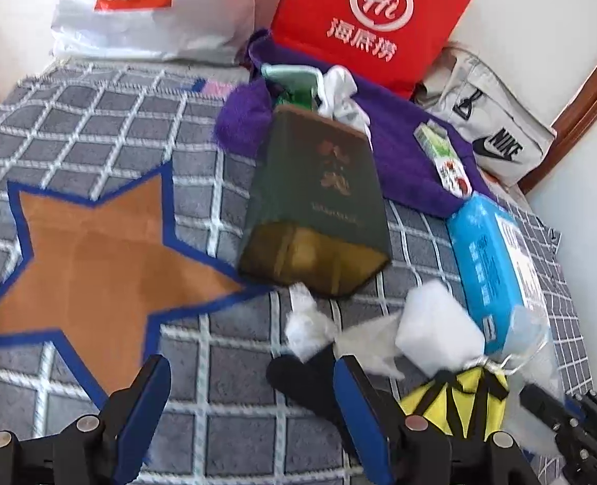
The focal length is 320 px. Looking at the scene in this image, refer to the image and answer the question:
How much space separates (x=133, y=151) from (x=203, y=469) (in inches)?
8.82

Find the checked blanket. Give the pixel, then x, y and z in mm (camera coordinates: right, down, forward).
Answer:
[1,412], at (-147, 81, 88)

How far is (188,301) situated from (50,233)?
0.10 meters

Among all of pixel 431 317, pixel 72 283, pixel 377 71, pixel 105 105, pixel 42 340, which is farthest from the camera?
pixel 377 71

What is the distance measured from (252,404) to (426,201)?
9.85 inches

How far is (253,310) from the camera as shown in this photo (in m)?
0.18

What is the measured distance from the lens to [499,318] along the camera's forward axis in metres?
0.23

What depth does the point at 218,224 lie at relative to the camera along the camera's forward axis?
0.676 feet

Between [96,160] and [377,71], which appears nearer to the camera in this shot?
[96,160]

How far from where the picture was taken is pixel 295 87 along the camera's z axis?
291 mm

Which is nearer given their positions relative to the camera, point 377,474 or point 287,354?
point 377,474

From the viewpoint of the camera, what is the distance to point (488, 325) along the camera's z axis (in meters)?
0.24

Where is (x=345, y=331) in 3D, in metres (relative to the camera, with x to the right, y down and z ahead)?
(0.030, 0.053, 0.188)

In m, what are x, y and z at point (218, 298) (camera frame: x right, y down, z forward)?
(-0.046, 0.032, 0.179)

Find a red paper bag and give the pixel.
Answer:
(372, 10)

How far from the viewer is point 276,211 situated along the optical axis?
154mm

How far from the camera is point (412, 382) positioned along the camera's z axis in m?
0.20

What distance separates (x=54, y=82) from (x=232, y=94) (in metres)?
0.20

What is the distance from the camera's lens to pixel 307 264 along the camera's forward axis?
0.18 m
